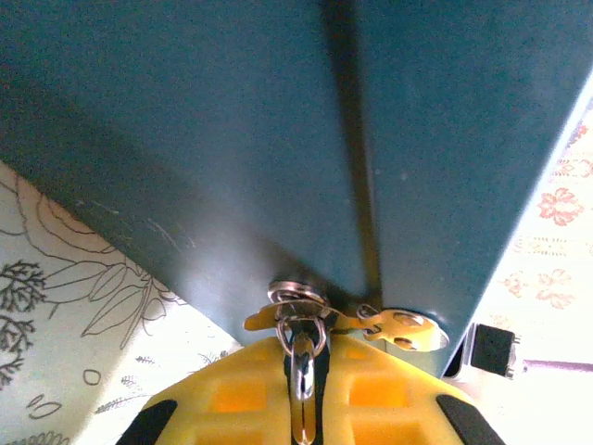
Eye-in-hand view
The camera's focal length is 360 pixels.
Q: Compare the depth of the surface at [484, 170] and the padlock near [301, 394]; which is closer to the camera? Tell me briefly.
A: Closer: the surface at [484, 170]
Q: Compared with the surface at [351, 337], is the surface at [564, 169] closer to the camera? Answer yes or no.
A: no
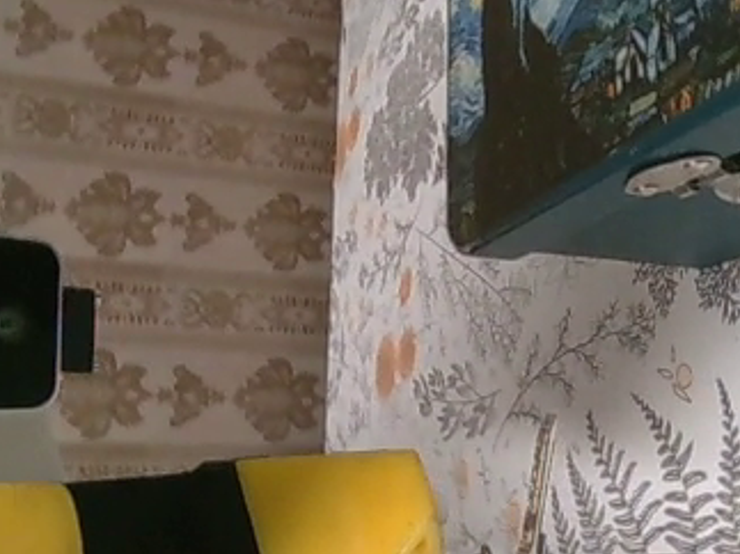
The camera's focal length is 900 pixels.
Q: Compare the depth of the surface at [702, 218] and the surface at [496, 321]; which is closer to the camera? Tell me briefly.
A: Closer: the surface at [702, 218]
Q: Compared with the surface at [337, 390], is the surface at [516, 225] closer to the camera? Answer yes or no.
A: yes
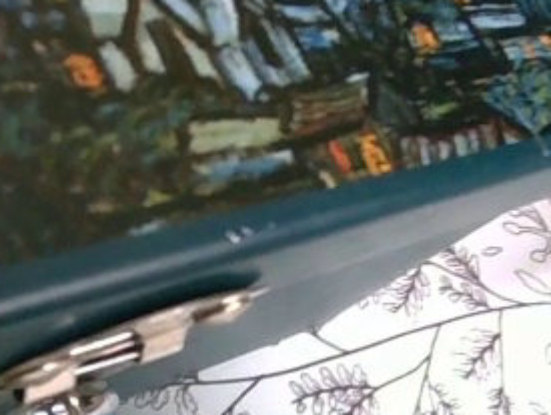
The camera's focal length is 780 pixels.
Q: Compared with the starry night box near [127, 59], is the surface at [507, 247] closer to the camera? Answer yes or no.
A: no
